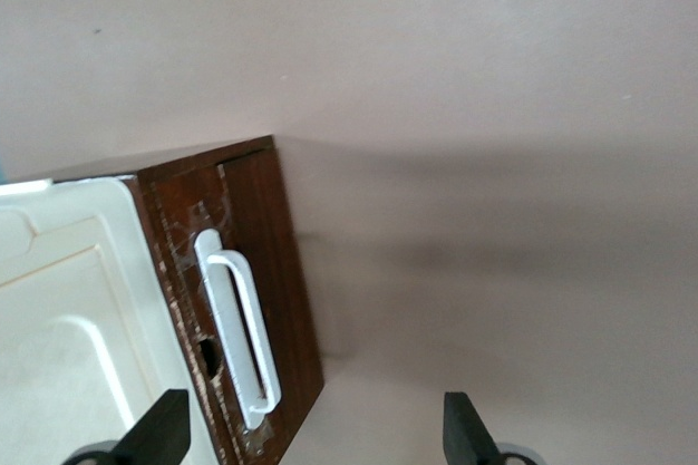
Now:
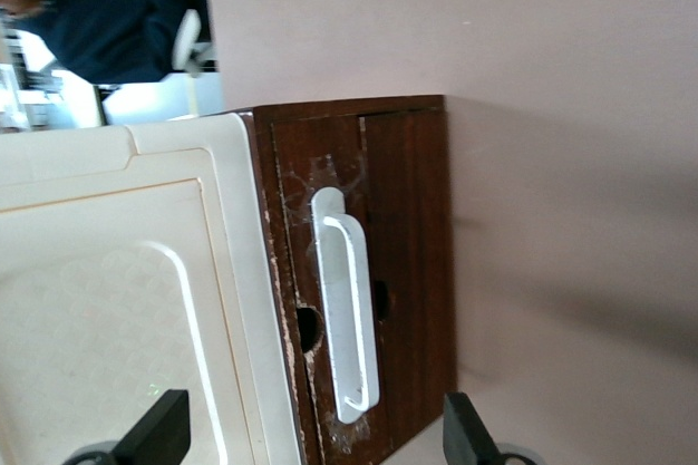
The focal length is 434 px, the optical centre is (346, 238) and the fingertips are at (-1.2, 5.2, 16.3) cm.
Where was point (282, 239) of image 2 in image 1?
[178, 284]
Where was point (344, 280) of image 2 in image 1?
[233, 306]
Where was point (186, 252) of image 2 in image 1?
[96, 318]
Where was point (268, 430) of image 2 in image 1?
[192, 460]
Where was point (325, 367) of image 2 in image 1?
[229, 386]
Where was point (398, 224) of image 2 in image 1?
[260, 249]
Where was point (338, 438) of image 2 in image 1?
[250, 445]
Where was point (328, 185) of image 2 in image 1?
[205, 228]
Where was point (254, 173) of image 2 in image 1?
[144, 230]
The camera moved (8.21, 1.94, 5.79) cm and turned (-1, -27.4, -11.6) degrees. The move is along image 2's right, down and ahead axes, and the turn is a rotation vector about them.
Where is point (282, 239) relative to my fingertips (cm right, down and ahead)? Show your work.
In image 1: (178, 284)
Lens distortion: small
Corrected for the turn = (178, 284) rotated by (1, 27.4, 11.6) degrees = (388, 262)
Shift in x = 388 - 282 = 106 px
Pixels from centre = 388 - 346 = 42 px
Depth = (focal length * move right - pixels from centre * move ahead) / shift = (434 * 8.21 - 42 * 5.79) / 106 = (3563.14 - 243.18) / 106 = 3319.96 / 106 = 31.3 cm
Right of the camera = (x - centre x) * depth / focal length = (282 - 346) * 31.3 / 434 = -4.6 cm
Down from the camera = (y - centre y) * depth / focal length = (239 - 238) * 31.3 / 434 = 0.1 cm
Offset = (right, down, depth) - fingertips = (-4.6, 0.1, 31.3) - (-1.2, 5.2, 16.3) = (-3.4, -5.1, 15.0) cm
Is that point where the fingertips would close? no
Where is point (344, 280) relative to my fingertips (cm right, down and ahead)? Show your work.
In image 1: (233, 306)
Lens distortion: small
Corrected for the turn = (233, 306) rotated by (1, 27.4, 11.6) degrees = (433, 295)
Shift in x = 433 - 344 = 89 px
Pixels from centre = 433 - 346 = 87 px
Depth = (focal length * move right - pixels from centre * move ahead) / shift = (434 * 8.21 - 87 * 5.79) / 89 = (3563.14 - 503.73) / 89 = 3059.41 / 89 = 34.4 cm
Right of the camera = (x - centre x) * depth / focal length = (344 - 346) * 34.4 / 434 = -0.2 cm
Down from the camera = (y - centre y) * depth / focal length = (280 - 238) * 34.4 / 434 = 3.3 cm
Offset = (right, down, depth) - fingertips = (-0.2, 3.3, 34.4) - (-1.2, 5.2, 16.3) = (1.0, -1.9, 18.1) cm
Is that point where the fingertips would close? no
